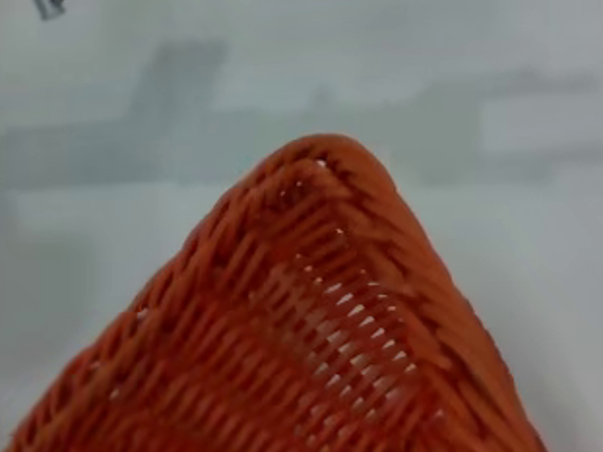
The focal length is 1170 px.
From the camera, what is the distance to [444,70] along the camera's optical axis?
0.641 metres

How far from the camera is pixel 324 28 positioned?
0.696 metres

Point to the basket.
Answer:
(305, 429)

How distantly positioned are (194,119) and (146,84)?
0.173 ft

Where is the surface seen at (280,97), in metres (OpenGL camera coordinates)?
(-0.012, 0.071, -0.651)

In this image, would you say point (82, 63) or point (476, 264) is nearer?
point (476, 264)

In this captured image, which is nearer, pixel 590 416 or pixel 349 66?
pixel 590 416

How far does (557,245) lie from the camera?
20.68 inches

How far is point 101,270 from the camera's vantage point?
57.2 cm

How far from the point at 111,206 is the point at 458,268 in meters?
0.189

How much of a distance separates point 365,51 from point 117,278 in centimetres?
20.6

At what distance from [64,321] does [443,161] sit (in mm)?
198

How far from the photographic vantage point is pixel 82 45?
73.5 centimetres

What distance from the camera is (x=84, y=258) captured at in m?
0.581

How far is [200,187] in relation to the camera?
0.605 m

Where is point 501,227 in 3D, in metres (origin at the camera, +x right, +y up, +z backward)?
(0.091, -0.001, -0.540)

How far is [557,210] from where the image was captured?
542 mm

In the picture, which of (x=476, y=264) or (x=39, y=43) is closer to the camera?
(x=476, y=264)
